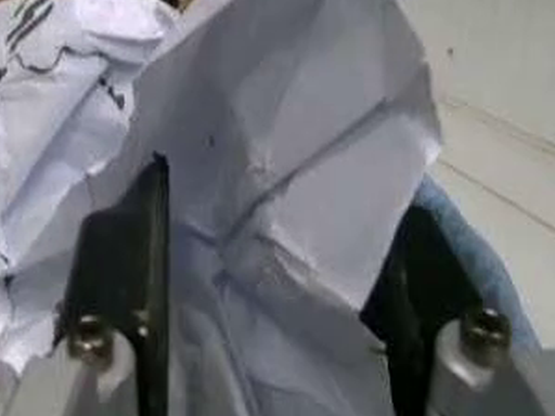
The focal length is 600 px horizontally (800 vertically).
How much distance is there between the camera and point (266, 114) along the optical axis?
116 mm

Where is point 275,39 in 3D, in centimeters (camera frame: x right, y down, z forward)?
(-0.1, -2.3, 11.4)

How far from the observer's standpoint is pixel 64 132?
0.154 meters

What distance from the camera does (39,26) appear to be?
6.33 inches

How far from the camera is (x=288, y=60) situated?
0.375ft

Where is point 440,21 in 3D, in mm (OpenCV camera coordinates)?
(149, -131, 593)

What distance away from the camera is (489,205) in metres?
0.393

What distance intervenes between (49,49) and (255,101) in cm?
7.4

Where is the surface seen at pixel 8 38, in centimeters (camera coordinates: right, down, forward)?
(-7.6, -3.6, 16.0)

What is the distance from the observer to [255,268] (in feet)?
0.391

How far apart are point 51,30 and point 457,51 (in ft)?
1.482

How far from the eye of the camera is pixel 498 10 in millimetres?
638

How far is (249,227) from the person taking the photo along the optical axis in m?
0.119

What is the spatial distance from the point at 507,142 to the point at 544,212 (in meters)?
0.066

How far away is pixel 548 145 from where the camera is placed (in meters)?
0.460
